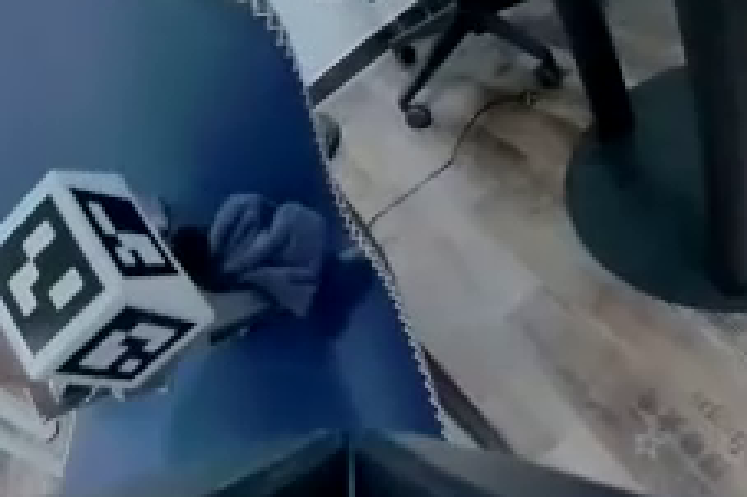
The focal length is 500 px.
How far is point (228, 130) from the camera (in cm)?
32.4
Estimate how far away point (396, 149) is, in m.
1.27
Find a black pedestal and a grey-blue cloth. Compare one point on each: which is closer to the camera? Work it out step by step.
Black pedestal: at (649, 195), depth ~ 75.2 cm
Grey-blue cloth: at (264, 245), depth ~ 32.7 cm
Comparison: 32.7 < 75.2
Answer: grey-blue cloth
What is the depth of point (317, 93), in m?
1.71
